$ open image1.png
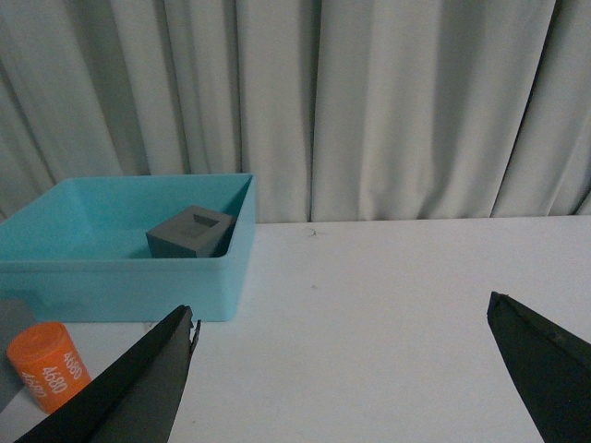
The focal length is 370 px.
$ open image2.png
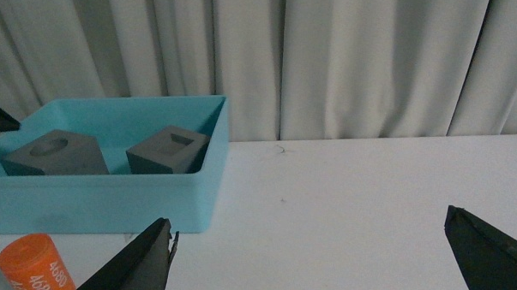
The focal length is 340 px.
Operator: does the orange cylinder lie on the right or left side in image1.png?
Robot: Left.
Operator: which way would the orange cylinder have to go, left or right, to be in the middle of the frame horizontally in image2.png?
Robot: Right.
